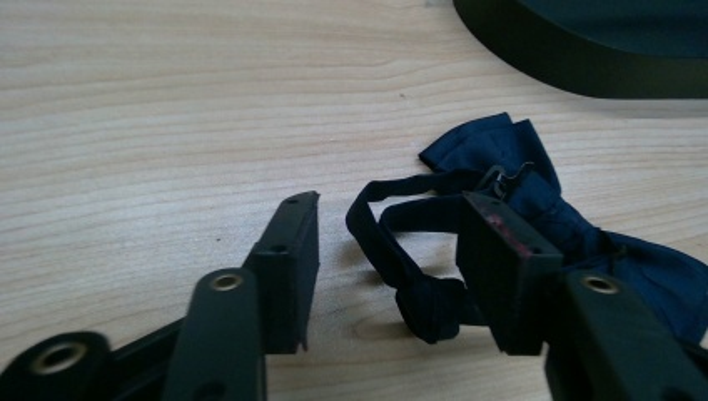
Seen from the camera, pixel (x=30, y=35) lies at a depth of 160 mm.
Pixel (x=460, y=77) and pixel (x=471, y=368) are 143 mm apart.
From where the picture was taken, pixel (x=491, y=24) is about 200 mm away.
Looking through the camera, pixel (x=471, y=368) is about 120 mm away.
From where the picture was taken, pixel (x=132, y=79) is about 157 mm away.
